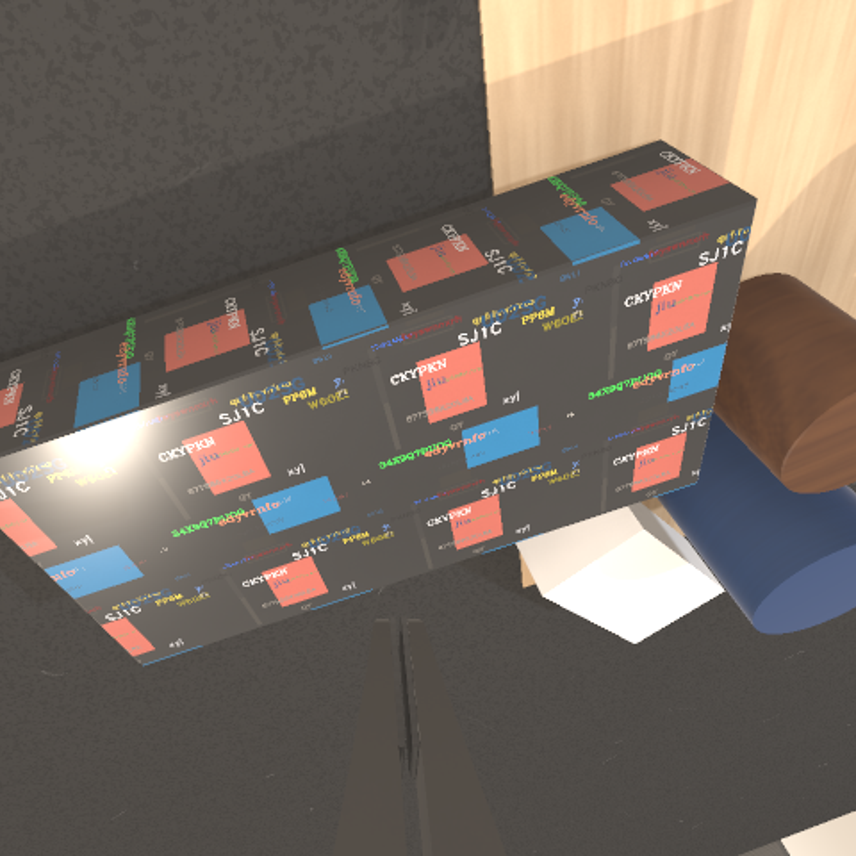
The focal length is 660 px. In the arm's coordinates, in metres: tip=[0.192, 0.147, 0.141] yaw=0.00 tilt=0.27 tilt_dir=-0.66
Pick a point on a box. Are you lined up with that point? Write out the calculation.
Box: at (370, 405)
Spot straight below the gripper: (336, 433)
Gap right in the picture ≈ 0.009 m
Gap up in the picture ≈ 0.008 m
Picture right, in the arm's axes = (cos(yaw), sin(yaw)) = (cos(0.00), sin(0.00)) = (1.000, 0.000)
Picture up, in the arm's axes = (-sin(yaw), cos(yaw)) = (0.000, 1.000)
Move = gap right · picture right + gap up · picture up = 0.009 · (1.000, 0.000) + 0.008 · (0.000, 1.000) = (0.009, 0.008) m
Goal = tip + move = (0.192, 0.147) + (0.009, 0.008) = (0.201, 0.155) m
Distance to move = √(0.009² + 0.008²) = 0.012 m
Lined up (within 0.02 m)? 0.012 < 0.02, so yes
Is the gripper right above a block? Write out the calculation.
Block: at (621, 571)
Spot straight below the gripper: (336, 433)
Gap right in the picture ≈ 0.125 m
Gap up in the picture ≈ -0.116 m
Picture right, in the arm's axes = (cos(yaw), sin(yaw)) = (cos(0.00), sin(0.00)) = (1.000, 0.000)
Picture up, in the arm's axes = (-sin(yaw), cos(yaw)) = (0.000, 1.000)
Move = gap right · picture right + gap up · picture up = 0.125 · (1.000, 0.000) + (-0.116) · (0.000, 1.000) = (0.125, -0.116) m
Goal = tip + move = (0.192, 0.147) + (0.125, -0.116) = (0.317, 0.031) m
Distance to move = √(0.125² + (-0.116)²) = 0.171 m
Lined up (within 0.02 m)? 0.171 ≥ 0.02, so no
